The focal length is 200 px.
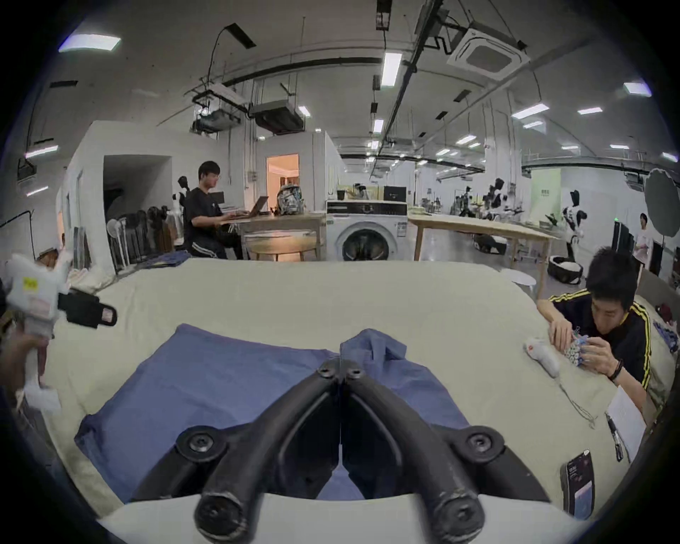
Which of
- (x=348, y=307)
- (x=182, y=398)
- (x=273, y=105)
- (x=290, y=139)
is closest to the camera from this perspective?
(x=182, y=398)

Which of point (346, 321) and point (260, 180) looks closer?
point (346, 321)

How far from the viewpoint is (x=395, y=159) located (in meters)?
7.106

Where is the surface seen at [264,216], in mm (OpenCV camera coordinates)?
(-685, -504, 1695)

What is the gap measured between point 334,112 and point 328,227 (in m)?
8.155

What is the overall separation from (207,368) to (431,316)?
1.855ft

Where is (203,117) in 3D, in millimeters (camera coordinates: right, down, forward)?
(-3721, -4229, 3566)

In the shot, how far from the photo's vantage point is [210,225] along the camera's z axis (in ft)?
4.955

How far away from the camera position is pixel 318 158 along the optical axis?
5.656 m

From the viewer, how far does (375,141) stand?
7.212 metres

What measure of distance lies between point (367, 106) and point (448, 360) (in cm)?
917.9

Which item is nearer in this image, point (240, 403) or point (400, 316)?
point (240, 403)

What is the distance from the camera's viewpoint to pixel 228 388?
0.293 metres

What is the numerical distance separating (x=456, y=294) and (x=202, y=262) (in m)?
1.222

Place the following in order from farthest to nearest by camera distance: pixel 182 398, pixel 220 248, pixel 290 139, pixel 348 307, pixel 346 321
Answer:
pixel 290 139
pixel 220 248
pixel 348 307
pixel 346 321
pixel 182 398

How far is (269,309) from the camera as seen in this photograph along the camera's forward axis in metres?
0.558

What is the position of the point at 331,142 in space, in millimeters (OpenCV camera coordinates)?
(-289, -4550, 6127)

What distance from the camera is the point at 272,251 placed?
168.5cm

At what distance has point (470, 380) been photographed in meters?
0.296

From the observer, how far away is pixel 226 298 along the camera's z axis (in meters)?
0.603

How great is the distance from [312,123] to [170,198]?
253.63 inches

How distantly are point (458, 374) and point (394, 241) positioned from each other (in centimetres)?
121.0

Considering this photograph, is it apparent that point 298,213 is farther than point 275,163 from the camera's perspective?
No
